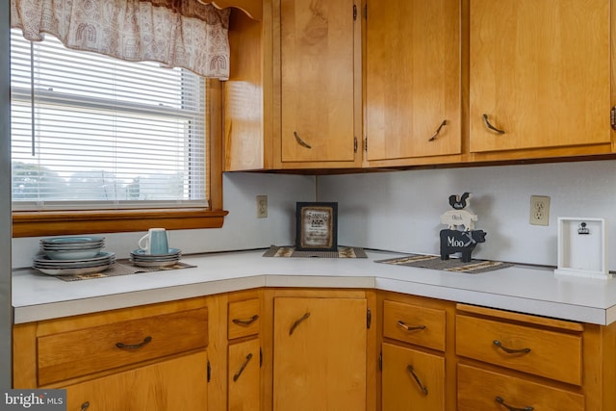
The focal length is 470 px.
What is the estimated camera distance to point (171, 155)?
2.17 m

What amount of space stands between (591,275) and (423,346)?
622 mm

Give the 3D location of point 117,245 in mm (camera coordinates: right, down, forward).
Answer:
(-804, 171, 1997)

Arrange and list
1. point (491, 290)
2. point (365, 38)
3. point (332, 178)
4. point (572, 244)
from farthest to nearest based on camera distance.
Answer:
point (332, 178)
point (365, 38)
point (572, 244)
point (491, 290)

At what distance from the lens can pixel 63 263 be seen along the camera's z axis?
1.59 meters

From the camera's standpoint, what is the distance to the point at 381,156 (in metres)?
1.97

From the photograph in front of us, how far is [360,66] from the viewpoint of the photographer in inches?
78.9

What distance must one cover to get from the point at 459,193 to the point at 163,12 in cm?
152

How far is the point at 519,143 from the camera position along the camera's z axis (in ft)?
5.24

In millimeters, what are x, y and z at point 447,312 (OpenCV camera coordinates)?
(440, 338, 1493)

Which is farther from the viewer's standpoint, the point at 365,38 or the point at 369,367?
the point at 365,38

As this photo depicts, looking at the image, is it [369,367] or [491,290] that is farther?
[369,367]

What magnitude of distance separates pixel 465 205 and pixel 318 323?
820mm

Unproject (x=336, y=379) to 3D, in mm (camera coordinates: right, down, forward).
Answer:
(103, 634, 1717)

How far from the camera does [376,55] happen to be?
197cm

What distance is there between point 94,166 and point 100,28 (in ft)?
1.78

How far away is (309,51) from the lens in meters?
2.06

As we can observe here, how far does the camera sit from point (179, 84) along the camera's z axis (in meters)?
2.20

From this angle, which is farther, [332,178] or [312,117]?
[332,178]

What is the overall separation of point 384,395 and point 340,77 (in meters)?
1.28

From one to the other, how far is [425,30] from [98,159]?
1.41 meters

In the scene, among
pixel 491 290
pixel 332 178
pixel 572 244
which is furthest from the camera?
pixel 332 178

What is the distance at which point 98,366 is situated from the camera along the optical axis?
1.33 meters
